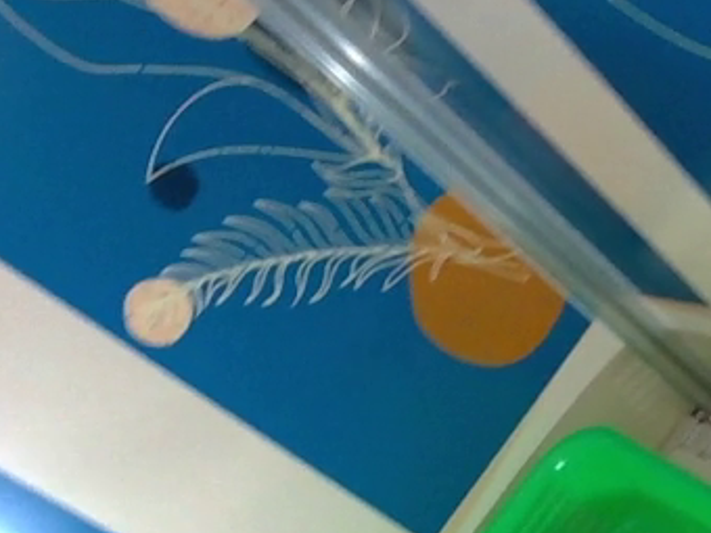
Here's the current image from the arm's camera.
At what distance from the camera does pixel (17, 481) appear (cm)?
roughly 62.8 cm
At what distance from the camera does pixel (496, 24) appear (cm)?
roughly 47.8 cm
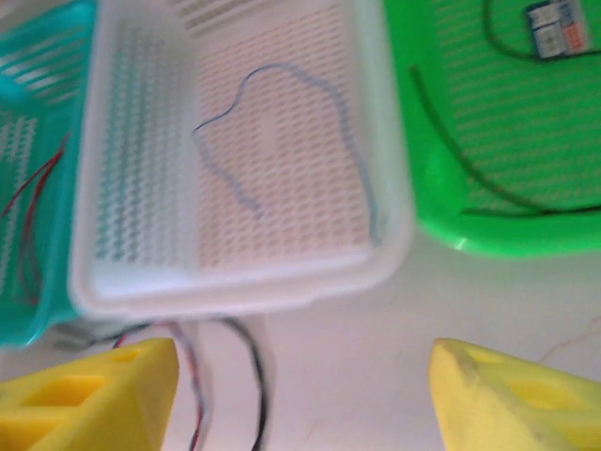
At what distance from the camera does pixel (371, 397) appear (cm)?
roughly 28.0 cm
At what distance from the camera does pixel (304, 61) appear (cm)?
roughly 37.2 cm
